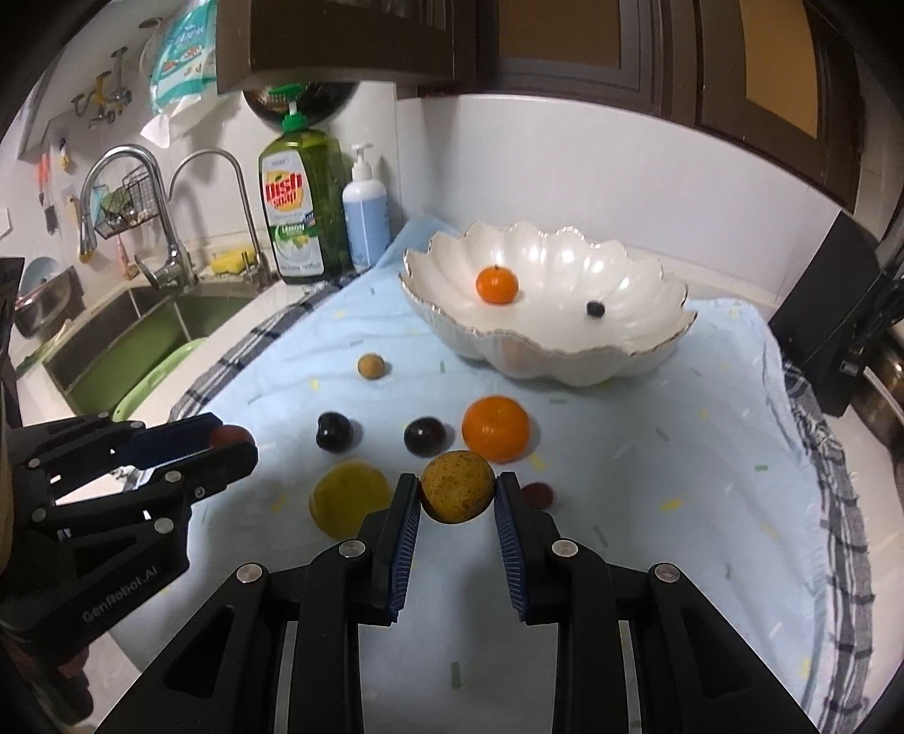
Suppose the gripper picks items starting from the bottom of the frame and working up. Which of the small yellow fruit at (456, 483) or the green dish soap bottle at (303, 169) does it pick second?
the green dish soap bottle
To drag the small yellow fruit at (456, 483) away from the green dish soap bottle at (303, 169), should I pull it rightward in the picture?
yes
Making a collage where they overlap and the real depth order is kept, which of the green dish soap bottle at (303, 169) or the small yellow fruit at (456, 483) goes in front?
the small yellow fruit
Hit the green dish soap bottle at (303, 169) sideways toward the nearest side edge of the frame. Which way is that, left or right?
left
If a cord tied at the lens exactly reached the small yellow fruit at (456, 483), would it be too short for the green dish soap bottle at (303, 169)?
yes
